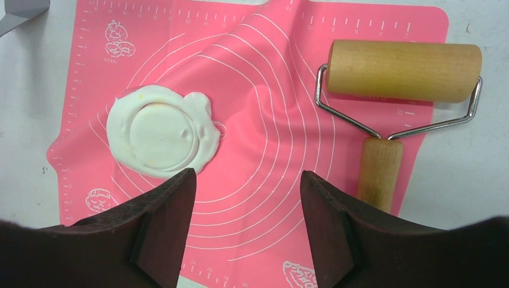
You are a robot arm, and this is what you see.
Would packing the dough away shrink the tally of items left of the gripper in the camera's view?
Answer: Yes
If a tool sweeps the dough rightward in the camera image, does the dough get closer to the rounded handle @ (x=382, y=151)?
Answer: Yes
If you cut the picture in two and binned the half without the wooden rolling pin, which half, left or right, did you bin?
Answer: Left
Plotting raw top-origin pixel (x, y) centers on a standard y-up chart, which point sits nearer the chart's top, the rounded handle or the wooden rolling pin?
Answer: The rounded handle
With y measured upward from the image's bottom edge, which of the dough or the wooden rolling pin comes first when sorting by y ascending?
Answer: The dough
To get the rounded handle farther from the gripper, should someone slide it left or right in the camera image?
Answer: Right
